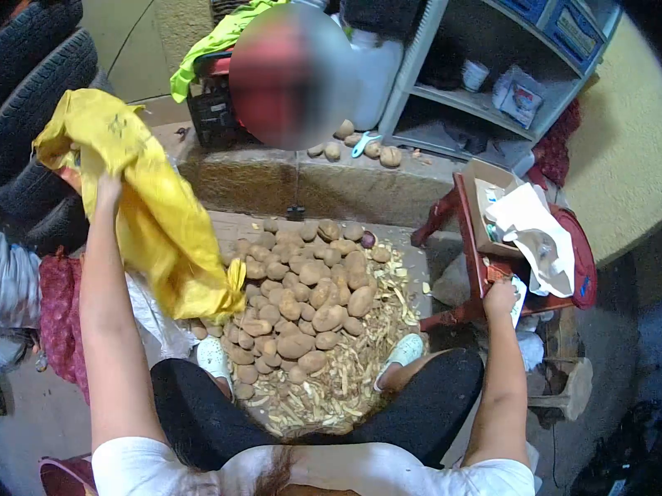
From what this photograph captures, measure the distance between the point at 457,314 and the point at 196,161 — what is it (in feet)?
3.047

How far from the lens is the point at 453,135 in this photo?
2.598 feet

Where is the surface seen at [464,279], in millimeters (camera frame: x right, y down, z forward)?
(531, 124, 907)

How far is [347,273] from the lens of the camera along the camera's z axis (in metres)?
0.839

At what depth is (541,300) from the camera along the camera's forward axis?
0.665m

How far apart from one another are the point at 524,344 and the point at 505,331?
0.896 m

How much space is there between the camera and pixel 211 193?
83.6cm

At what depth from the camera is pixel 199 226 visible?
0.498 m

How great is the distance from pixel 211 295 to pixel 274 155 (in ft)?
1.466

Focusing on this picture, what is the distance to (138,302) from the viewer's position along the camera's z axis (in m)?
0.596

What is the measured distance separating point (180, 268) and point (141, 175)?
0.325 metres

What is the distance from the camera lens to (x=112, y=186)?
0.308 m

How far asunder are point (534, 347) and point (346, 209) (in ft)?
3.922

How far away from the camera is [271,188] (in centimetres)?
84.5

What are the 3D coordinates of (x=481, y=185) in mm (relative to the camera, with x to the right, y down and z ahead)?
(479, -198, 685)

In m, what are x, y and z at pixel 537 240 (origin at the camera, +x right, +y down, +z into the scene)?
(0.581, -0.023, 0.540)

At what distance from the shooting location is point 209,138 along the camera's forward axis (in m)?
0.663
